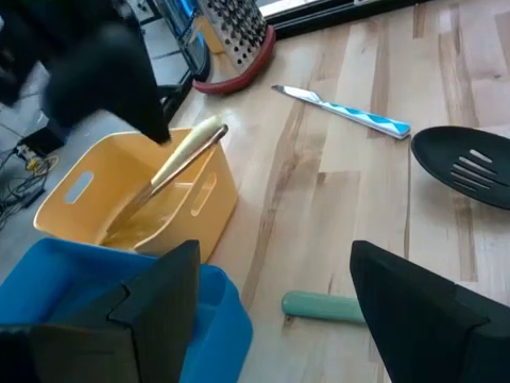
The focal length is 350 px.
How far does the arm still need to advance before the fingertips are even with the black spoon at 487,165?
16.6 cm
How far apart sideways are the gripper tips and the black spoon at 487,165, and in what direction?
right 18.1 cm
